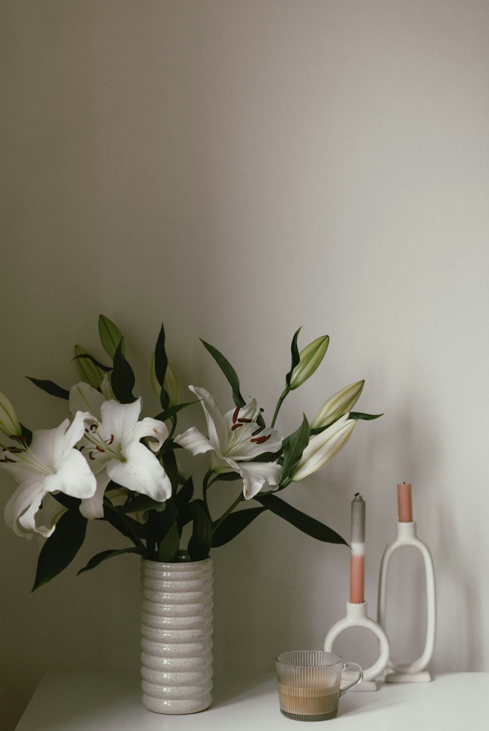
nearest to cam (the spot at pixel (336, 148)|the white lily flower seen at (122, 451)): The white lily flower seen at (122, 451)
the pink taper candle seen at (357, 551) z-depth: 4.5 feet
depth reading for the white ribbed ceramic vase seen at (176, 636): 4.2 feet
camera-to-ribbed glass mug seen at (311, 683) distance: 4.1 feet
depth at the green leaf seen at (300, 519): 4.4 feet
3D dist the spot at pixel (404, 219) to the white lily flower seen at (122, 451): 1.7 feet
measured depth of the white candle holder seen at (424, 659): 4.6 feet
measured distance the white candle holder seen at (424, 659) to the white ribbed ceramic vase seen at (176, 636): 1.1 feet
